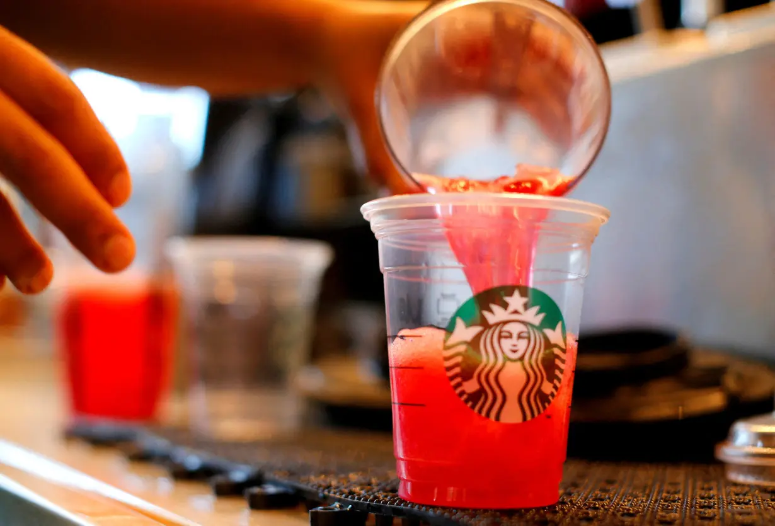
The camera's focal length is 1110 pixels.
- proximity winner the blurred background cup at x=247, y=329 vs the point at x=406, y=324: point at x=406, y=324
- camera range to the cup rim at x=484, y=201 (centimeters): 41.1
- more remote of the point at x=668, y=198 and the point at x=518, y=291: point at x=668, y=198
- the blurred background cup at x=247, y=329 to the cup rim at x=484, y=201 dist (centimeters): 38.1
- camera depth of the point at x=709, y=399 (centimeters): 53.7
